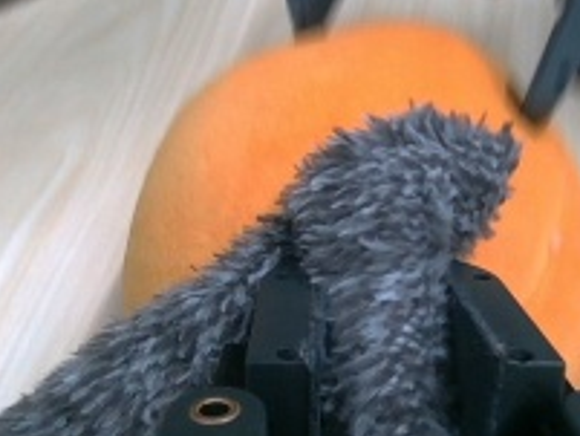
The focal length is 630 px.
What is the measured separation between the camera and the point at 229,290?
0.312 ft

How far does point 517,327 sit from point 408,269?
1.8 cm

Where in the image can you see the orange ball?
(388,82)

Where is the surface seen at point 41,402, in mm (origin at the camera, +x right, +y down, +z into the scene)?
(-33, 25, 84)

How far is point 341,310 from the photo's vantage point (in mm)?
89

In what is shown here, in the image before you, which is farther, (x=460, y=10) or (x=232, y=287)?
(x=460, y=10)

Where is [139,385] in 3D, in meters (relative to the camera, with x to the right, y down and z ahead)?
(-0.021, 0.023, 0.085)

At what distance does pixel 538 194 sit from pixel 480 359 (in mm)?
68

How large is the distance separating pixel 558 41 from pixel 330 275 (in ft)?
0.340

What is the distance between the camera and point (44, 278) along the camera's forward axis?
211 mm

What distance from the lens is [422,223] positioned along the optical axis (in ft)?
0.310

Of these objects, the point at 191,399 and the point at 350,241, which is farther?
the point at 350,241

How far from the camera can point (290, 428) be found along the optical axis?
7.4cm

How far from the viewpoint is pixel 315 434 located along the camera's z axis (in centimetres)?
7.6

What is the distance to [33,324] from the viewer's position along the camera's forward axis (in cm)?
19.9

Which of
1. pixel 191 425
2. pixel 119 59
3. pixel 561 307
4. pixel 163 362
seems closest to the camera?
pixel 191 425

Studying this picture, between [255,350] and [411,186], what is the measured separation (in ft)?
0.122

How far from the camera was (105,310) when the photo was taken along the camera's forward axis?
0.206 m
